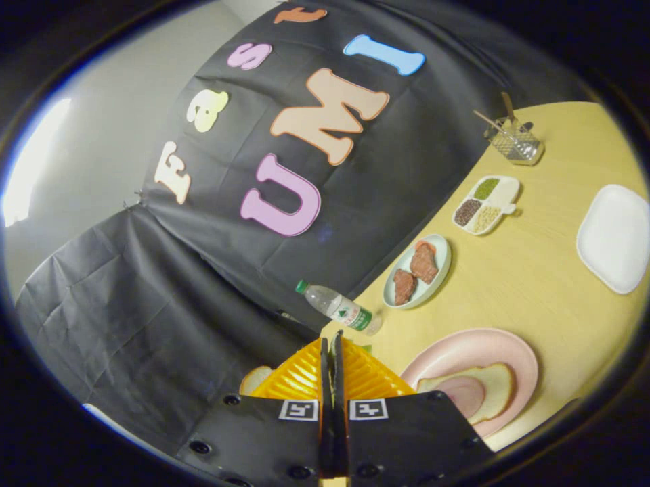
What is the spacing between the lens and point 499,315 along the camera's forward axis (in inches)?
8.74

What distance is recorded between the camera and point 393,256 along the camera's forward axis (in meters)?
0.817

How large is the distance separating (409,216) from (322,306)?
1.581 ft

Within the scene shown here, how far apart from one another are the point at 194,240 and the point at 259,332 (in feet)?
1.924

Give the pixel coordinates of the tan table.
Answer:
(538, 284)

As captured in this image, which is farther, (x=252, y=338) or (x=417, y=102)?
(x=252, y=338)

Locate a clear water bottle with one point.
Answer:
(340, 308)

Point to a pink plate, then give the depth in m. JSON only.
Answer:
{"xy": [505, 348], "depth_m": 0.167}

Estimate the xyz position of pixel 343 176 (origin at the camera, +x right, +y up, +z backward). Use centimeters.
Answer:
(6.3, 27.0, -74.0)

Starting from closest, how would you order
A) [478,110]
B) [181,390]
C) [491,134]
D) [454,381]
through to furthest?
[454,381] → [491,134] → [478,110] → [181,390]

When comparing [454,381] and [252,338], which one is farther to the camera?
[252,338]

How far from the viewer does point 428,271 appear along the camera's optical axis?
0.444 meters

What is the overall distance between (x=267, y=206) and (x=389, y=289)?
0.586 m

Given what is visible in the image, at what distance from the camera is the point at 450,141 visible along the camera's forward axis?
0.593 meters

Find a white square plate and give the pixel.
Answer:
[617,237]

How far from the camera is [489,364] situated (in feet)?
0.564

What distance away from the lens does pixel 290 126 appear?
2.275 feet

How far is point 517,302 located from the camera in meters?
0.205

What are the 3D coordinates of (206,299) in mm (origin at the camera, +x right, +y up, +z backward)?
(-542, -285, -883)

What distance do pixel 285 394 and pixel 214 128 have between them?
41.07 inches

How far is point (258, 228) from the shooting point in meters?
0.904
